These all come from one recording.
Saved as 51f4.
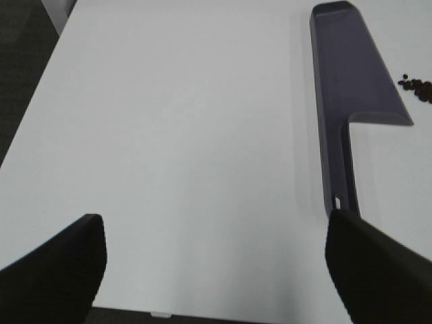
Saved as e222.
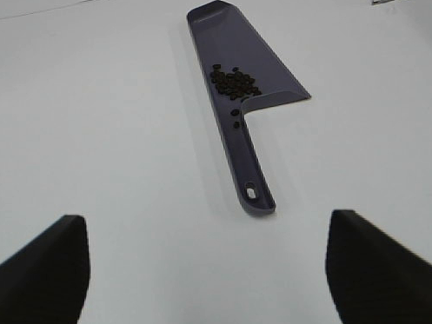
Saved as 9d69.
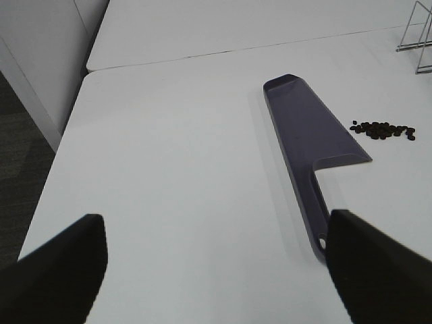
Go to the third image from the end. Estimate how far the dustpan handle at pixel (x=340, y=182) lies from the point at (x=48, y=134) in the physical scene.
I'd say 0.324 metres.
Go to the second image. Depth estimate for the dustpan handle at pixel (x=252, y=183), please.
I'd say 0.415 metres.
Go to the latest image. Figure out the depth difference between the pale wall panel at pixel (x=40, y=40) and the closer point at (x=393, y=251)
0.474 metres farther.
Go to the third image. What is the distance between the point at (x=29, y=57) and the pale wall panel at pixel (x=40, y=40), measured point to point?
Roughly 0.060 metres.
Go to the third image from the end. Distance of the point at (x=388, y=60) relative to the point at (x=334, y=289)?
Best guess: 0.311 metres.
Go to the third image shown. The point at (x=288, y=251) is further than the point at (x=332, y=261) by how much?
The gap is 0.258 metres.
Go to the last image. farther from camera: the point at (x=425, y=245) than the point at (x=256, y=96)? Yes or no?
no
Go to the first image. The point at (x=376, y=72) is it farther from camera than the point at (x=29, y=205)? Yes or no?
yes
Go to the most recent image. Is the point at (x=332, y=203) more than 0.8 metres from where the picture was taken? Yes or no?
no
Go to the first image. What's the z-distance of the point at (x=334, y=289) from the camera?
Roughly 0.310 metres.
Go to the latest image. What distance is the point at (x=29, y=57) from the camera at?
I'd estimate 0.519 metres.
